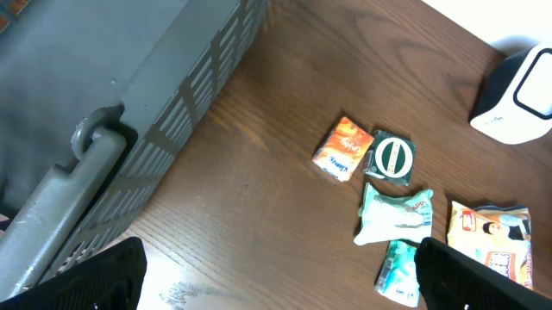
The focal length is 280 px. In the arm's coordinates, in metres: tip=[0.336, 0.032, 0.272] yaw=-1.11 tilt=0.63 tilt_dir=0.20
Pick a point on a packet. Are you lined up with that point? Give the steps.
Packet: at (398, 218)
Going straight down, the gripper lands at: (236, 212)
Error right in the image ≈ 0.208 m
Error up in the image ≈ -0.004 m
Image right, in the arm's axes = (cos(yaw), sin(yaw)) = (cos(-1.11), sin(-1.11)) = (0.445, -0.896)
Image up, in the arm's axes = (-sin(yaw), cos(yaw)) = (0.896, 0.445)
Move = error right × image right + error up × image up = 0.208 × (0.445, -0.896) + (-0.004) × (0.896, 0.445) = (0.089, -0.188) m
Goal = tip + move = (0.336, 0.032) + (0.089, -0.188) = (0.425, -0.156) m
Length of the move = √(0.089² + (-0.188)²) = 0.208 m
Lined up (within 0.02 m)? 0.208 ≥ 0.02, so no
